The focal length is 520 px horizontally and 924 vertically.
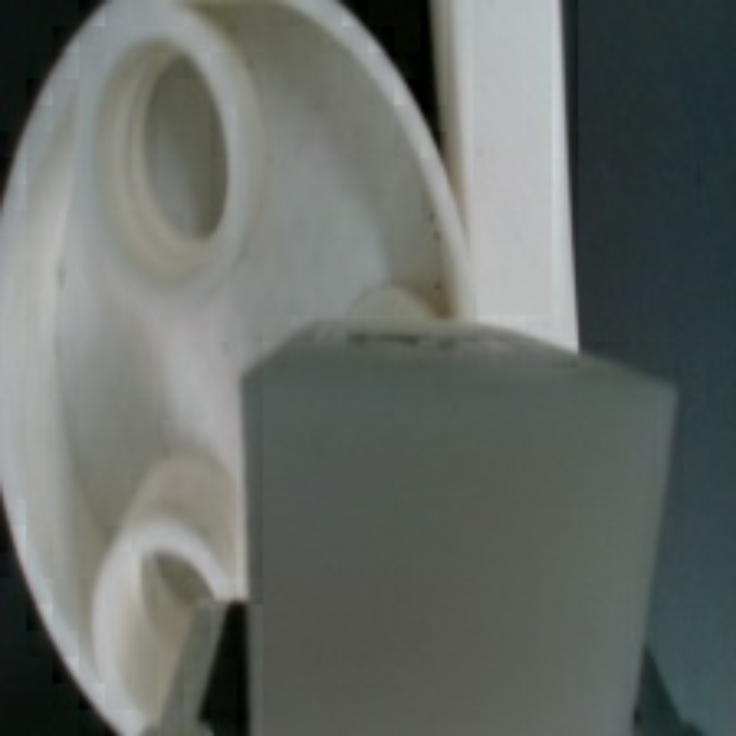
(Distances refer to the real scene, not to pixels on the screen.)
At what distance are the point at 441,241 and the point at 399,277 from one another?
0.018 metres

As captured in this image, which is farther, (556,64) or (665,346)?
(665,346)

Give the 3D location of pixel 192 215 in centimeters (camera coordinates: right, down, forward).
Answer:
(-4.5, -2.0, 12.8)

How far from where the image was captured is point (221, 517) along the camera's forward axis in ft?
0.411

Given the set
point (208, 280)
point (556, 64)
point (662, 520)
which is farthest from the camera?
point (662, 520)

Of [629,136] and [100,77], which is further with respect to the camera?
[629,136]

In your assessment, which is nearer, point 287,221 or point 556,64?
point 556,64

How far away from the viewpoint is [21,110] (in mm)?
127

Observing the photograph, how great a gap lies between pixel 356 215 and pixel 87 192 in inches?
2.34

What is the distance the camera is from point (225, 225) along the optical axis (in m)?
0.120

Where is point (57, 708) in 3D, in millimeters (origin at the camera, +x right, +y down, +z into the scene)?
(-93, 57, 153)

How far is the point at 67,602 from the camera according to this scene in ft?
0.388

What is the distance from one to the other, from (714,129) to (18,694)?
0.211m

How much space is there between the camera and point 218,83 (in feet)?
0.366

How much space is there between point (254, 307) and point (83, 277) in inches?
1.62

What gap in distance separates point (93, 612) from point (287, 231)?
6.7cm

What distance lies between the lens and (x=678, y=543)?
0.150 metres

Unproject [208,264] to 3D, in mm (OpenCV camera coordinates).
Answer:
(-38, -13, 121)

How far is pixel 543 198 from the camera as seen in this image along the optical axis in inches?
4.11

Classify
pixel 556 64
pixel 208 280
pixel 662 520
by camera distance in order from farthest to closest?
pixel 662 520
pixel 208 280
pixel 556 64

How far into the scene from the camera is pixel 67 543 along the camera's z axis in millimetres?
123

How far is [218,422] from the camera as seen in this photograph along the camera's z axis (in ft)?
0.434

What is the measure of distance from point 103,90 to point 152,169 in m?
0.018
